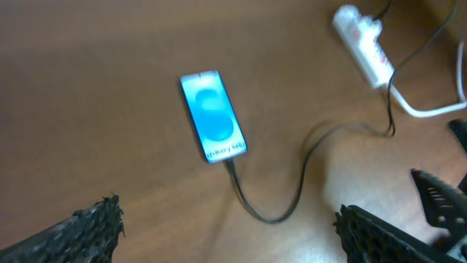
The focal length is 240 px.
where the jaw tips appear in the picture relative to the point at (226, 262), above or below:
above
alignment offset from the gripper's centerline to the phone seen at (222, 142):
left: 2 centimeters and down: 12 centimeters
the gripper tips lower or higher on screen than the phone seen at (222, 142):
lower
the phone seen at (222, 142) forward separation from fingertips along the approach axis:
28 centimeters
